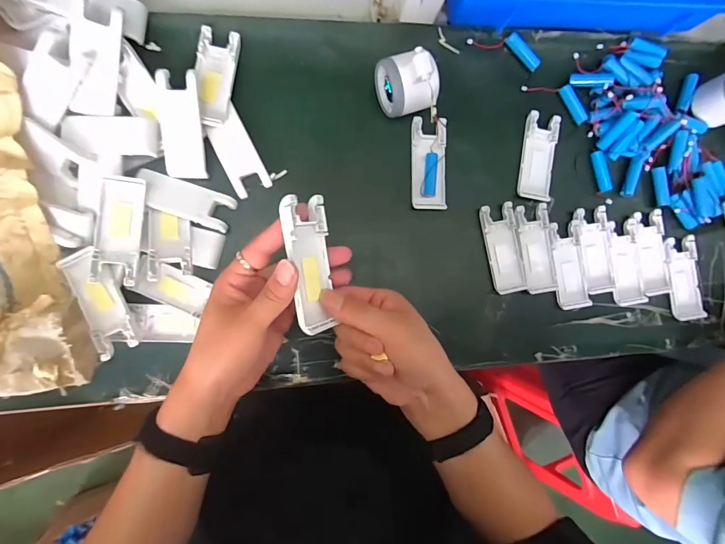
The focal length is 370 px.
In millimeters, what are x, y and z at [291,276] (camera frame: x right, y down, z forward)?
(-50, 3, 263)

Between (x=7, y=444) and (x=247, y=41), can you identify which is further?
(x=7, y=444)

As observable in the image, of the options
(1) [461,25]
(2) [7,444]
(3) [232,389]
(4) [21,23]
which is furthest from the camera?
(2) [7,444]

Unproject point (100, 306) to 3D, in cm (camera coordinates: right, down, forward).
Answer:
(-25.3, 3.3, 35.9)

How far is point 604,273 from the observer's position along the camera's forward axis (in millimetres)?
469

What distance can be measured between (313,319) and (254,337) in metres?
0.04

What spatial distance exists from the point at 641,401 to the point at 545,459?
674 millimetres

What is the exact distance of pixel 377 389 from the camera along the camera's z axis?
1.066ft

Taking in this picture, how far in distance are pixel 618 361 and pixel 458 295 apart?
1.270 ft

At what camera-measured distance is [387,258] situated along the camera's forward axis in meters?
0.44

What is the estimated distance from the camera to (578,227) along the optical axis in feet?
1.50

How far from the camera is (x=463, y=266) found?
44.1cm

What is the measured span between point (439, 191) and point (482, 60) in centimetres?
16.9

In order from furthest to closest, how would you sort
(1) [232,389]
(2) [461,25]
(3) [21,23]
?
(2) [461,25], (3) [21,23], (1) [232,389]

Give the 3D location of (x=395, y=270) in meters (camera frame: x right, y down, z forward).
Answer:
(0.039, -0.002, 0.438)

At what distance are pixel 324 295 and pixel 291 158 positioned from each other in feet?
0.63

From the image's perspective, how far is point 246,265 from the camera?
0.957ft

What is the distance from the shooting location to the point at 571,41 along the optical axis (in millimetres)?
471

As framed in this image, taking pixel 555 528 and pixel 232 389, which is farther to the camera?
pixel 555 528

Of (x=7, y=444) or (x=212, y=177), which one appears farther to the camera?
(x=7, y=444)

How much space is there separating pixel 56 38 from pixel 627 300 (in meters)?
0.67

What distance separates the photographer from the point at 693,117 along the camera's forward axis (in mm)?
484

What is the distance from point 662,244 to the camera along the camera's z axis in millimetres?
477
